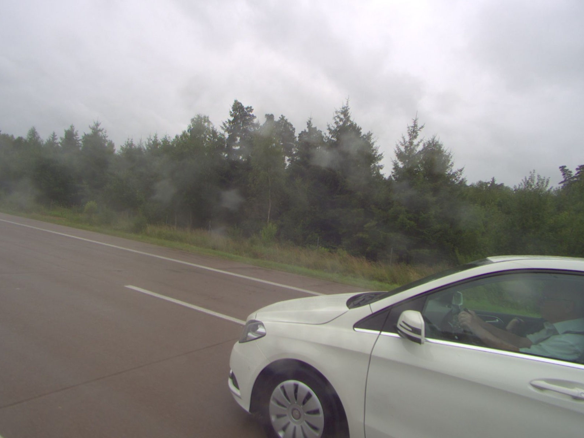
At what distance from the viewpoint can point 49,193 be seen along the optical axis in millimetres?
47834

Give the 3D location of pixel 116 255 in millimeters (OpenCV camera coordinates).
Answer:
(-5323, 1064, 10836)

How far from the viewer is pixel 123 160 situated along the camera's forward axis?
158 feet

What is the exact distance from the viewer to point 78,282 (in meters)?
6.79

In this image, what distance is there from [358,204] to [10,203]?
135 feet

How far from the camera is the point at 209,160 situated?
35508 mm

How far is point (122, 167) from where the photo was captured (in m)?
47.6

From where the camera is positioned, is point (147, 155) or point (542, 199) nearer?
point (542, 199)

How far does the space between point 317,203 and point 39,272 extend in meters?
25.4

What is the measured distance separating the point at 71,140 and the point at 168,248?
46.3 m

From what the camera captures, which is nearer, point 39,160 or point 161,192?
point 161,192

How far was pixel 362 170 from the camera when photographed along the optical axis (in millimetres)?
27749

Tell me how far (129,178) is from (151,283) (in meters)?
38.5

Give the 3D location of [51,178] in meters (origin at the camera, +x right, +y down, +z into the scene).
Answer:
(-30.60, -4.93, 45.68)

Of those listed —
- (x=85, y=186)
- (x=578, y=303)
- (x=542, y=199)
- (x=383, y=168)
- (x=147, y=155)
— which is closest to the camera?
(x=578, y=303)

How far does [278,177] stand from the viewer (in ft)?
94.8

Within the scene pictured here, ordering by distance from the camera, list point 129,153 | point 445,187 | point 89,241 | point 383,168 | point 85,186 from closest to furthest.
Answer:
point 89,241 → point 445,187 → point 383,168 → point 85,186 → point 129,153

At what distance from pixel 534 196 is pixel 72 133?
184ft

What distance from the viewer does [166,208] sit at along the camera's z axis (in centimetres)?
3292

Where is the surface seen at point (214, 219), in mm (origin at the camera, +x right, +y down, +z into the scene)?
(-7179, 11, 33360)

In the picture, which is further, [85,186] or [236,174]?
[85,186]

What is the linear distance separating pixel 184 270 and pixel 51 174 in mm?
45718

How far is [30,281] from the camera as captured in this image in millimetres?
6242
